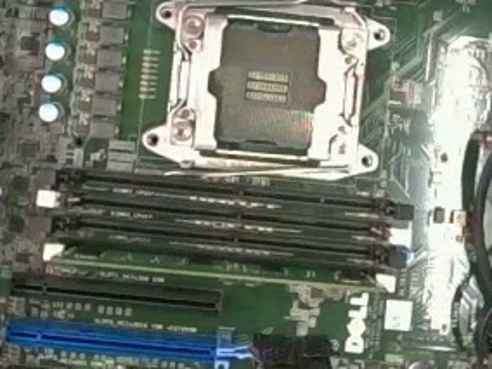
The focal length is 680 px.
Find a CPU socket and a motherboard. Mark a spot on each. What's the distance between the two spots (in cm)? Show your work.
CPU socket: pixel (267, 82), depth ~ 30.2 cm
Motherboard: pixel (217, 90), depth ~ 30.1 cm
Offset in the image plane ~ 2.2 cm
Depth offset = 30.2 - 30.1 = 0.1 cm
Straight-line distance = sqrt(offset in the image plane**2 + depth offset**2) = sqrt(2.2**2 + 0.1**2) = 2.2 cm
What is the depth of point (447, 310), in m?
0.305
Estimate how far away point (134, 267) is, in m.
0.301
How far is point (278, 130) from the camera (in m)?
0.302
